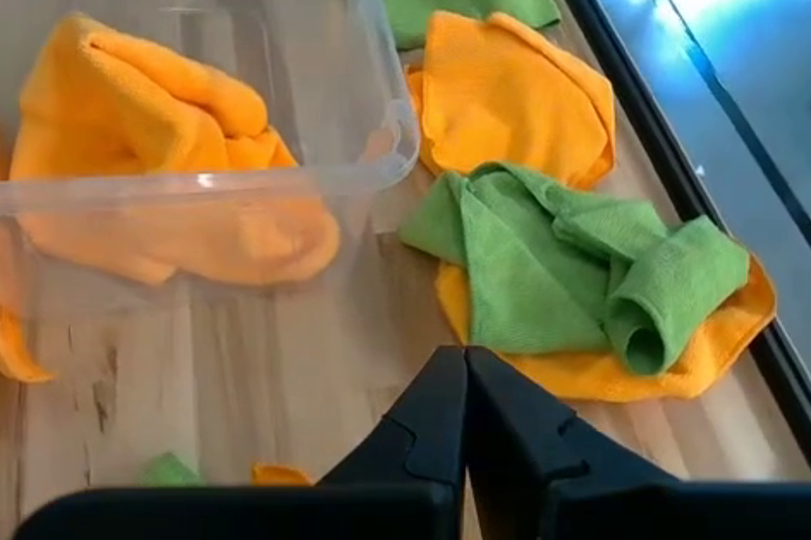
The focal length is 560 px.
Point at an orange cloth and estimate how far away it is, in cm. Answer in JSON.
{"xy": [514, 107], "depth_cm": 46.9}
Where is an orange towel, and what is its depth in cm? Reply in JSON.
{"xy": [133, 110], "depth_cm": 32.2}
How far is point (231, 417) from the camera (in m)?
0.339
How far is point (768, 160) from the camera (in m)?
1.947
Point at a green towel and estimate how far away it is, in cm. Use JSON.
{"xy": [595, 281], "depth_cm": 38.5}
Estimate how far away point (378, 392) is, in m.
0.365
